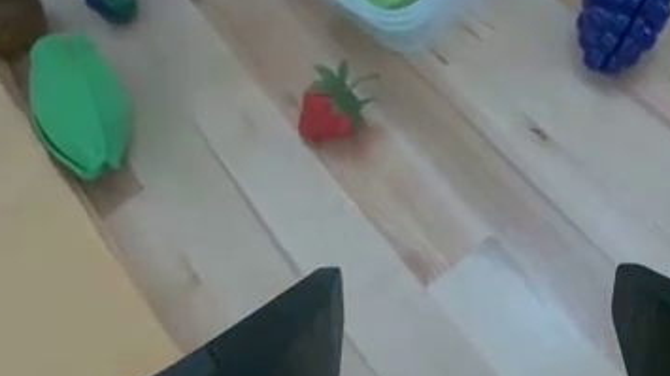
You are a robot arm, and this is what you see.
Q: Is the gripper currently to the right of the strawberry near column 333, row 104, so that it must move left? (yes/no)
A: yes
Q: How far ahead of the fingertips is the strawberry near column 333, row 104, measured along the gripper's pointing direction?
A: 8.8 in
